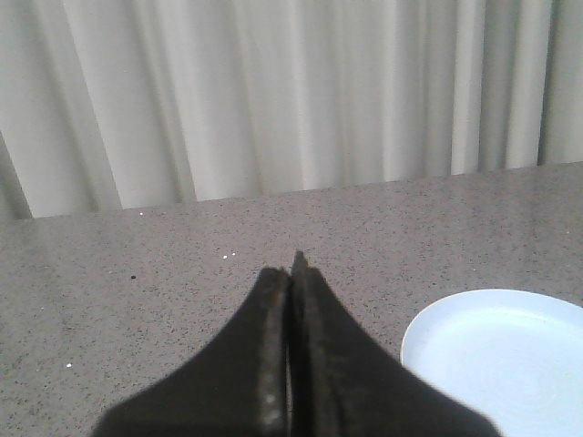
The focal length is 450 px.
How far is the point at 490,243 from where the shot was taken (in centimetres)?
53.1

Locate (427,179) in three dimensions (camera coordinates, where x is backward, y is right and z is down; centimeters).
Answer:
(-71.4, 21.6, -3.0)

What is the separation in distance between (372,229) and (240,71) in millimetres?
313

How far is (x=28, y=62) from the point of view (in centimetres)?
67.3

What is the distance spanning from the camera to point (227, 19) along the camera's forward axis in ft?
2.134

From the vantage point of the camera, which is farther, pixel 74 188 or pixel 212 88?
pixel 74 188

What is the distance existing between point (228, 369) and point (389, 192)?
64.1cm

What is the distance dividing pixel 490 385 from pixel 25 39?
73.7 cm

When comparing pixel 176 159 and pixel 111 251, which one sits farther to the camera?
pixel 176 159

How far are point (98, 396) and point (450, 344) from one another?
31.1 centimetres

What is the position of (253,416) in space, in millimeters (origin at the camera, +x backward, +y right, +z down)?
(-58, -5, 28)

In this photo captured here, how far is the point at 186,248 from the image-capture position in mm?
608

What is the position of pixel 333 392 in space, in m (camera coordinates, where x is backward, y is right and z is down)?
(-0.066, 0.006, 0.029)

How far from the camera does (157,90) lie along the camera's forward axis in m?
0.702

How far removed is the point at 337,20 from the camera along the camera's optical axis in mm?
649

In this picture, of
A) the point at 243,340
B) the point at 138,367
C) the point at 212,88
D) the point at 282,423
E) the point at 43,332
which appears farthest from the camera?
the point at 212,88

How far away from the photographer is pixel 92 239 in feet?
2.195

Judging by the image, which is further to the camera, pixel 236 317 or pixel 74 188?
pixel 74 188

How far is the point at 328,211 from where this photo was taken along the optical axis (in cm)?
65.9

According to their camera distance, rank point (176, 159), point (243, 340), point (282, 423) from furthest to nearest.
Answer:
point (176, 159) > point (243, 340) > point (282, 423)

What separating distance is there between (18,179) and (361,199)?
1.886 feet

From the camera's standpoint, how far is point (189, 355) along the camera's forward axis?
1.389 feet

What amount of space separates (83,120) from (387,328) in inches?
22.45
